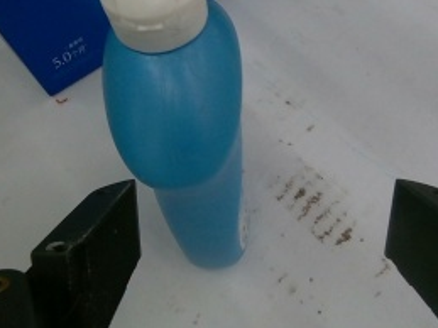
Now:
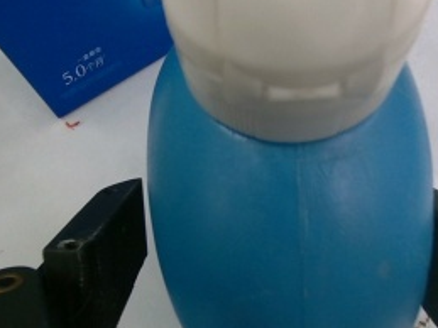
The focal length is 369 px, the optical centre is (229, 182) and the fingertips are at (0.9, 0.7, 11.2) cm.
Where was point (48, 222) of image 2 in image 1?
[46, 176]
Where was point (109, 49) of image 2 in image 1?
[88, 39]
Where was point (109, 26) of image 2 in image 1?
[87, 19]
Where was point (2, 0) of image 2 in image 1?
[7, 0]
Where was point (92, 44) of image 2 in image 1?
[75, 34]
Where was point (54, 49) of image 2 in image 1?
[46, 38]
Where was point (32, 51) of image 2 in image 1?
[29, 40]
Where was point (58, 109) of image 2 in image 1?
[49, 88]
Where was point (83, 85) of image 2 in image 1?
[69, 68]
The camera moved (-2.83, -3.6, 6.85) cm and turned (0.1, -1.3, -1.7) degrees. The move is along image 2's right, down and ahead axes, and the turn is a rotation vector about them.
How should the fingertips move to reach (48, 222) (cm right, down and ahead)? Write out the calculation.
Same point in image 1: (46, 176)
Lens distortion: small
Without the rotation = (46, 176) rotated by (-0.1, 1.3, 1.7) degrees = (57, 171)
Disparity in y = 171 - 222 = -51 px
Pixels from centre = 171 - 182 = -11 px
Depth = (focal length * move down - pixels from centre * move ahead) / disparity = (369 * (-3.6) - (-11) * 6.85) / (-51) = (-1328.4 - (-75.35)) / (-51) = -1253.05 / (-51) = 24.6 cm
Right of the camera = (x - centre x) * depth / focal length = (48 - 229) * 24.6 / 369 = -12.1 cm
Down from the camera = (y - centre y) * depth / focal length = (222 - 182) * 24.6 / 369 = 2.7 cm
From the fingertips = (right, down, depth) - fingertips = (-12.1, 2.7, 24.6) - (0.9, 0.7, 11.2) = (-13.0, 2.0, 13.4) cm
Would closing now pinch that exact spot? no
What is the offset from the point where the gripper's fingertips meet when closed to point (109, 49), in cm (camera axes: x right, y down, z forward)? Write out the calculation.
Same point in image 1: (88, 39)
Lens distortion: small, but the shift is too small to rely on once the turn is undone
Depth by eye: about 25.7 cm
Right of the camera = (x - centre x) * depth / focal length = (109 - 229) * 25.7 / 369 = -8.4 cm
Down from the camera = (y - centre y) * depth / focal length = (49 - 182) * 25.7 / 369 = -9.3 cm
From the fingertips = (right, down, depth) - fingertips = (-8.4, -9.3, 25.7) - (0.9, 0.7, 11.2) = (-9.3, -10.0, 14.5) cm
Would closing now pinch that exact spot? no
